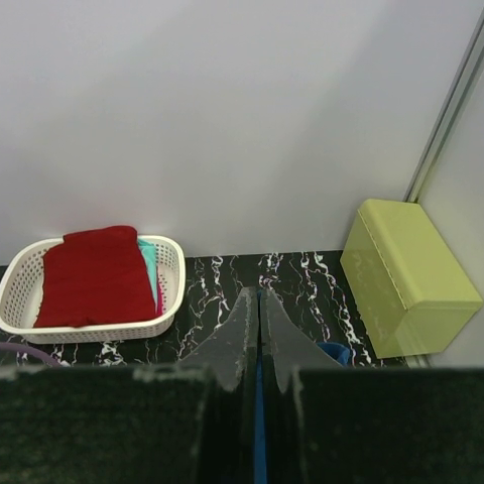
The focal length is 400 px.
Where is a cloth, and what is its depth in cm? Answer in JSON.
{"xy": [96, 279], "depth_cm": 83.8}
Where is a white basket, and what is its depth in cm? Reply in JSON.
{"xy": [18, 299], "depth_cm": 79.9}
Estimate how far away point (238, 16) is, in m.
0.598
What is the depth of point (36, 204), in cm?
79.9
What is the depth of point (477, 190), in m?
0.719
